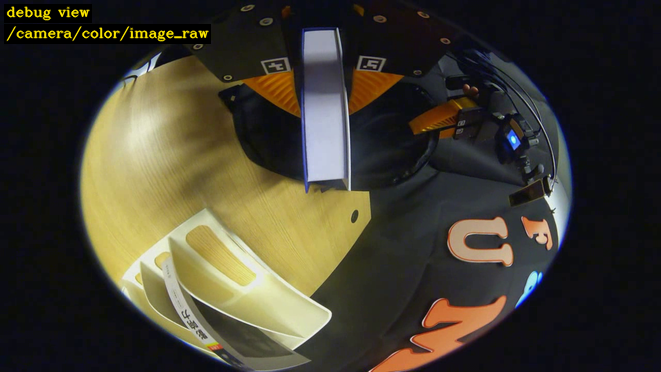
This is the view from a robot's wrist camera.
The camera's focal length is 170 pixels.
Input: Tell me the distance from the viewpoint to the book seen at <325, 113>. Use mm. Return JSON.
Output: {"answer_mm": 116}
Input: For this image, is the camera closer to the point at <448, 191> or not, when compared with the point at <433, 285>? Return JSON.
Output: {"answer": false}
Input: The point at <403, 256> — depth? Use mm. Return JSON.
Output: {"answer_mm": 511}
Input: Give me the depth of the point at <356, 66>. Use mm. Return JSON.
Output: {"answer_mm": 63}
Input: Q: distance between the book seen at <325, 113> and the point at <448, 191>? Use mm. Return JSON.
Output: {"answer_mm": 960}
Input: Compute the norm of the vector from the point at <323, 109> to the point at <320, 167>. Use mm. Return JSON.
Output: {"answer_mm": 51}
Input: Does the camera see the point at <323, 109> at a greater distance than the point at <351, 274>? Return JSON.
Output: {"answer": false}
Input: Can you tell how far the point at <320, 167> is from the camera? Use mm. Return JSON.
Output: {"answer_mm": 129}
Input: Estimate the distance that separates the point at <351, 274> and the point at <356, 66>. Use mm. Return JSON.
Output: {"answer_mm": 642}
